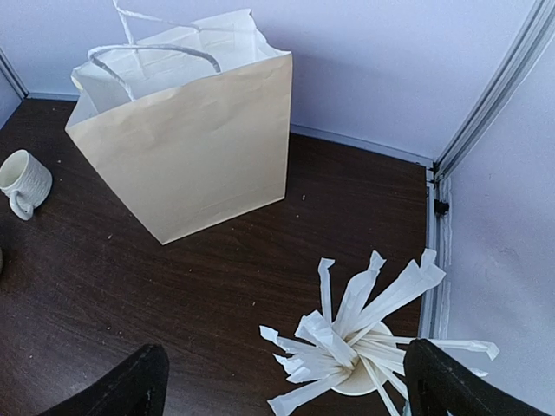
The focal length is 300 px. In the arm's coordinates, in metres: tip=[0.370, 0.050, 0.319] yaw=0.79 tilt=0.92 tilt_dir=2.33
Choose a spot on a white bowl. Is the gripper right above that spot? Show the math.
White bowl: at (359, 385)
Going straight down, the gripper lands at: (278, 357)
Error right in the image ~ 0.082 m
Error up in the image ~ -0.034 m
Image right, in the arm's axes = (cos(yaw), sin(yaw)) = (cos(0.79), sin(0.79)) = (0.704, 0.710)
Image up, in the arm's axes = (-sin(yaw), cos(yaw)) = (-0.710, 0.704)
Move = error right * image right + error up * image up = 0.082 * (0.704, 0.710) + (-0.034) * (-0.710, 0.704) = (0.082, 0.034) m
Target = tip + move = (0.370, 0.050) + (0.082, 0.034) = (0.452, 0.084) m
Length of the move = sqrt(0.082**2 + 0.034**2) = 0.089 m
Lined up (within 0.02 m)? 0.089 >= 0.02, so no
